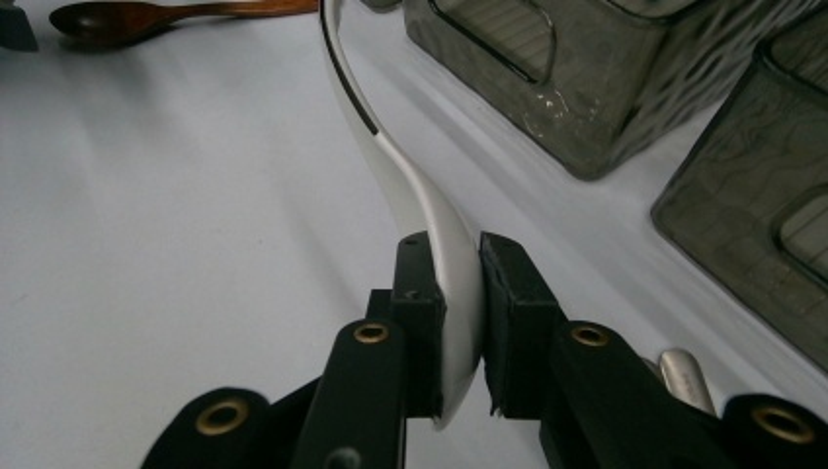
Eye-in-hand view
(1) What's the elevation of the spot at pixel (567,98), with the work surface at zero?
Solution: 3.4 centimetres
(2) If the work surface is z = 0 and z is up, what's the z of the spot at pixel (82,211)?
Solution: 0.0 centimetres
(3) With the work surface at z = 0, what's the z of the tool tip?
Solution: 5.5 centimetres
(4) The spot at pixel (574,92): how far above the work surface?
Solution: 3.9 centimetres
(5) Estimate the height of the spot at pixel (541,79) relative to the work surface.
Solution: 3.5 centimetres
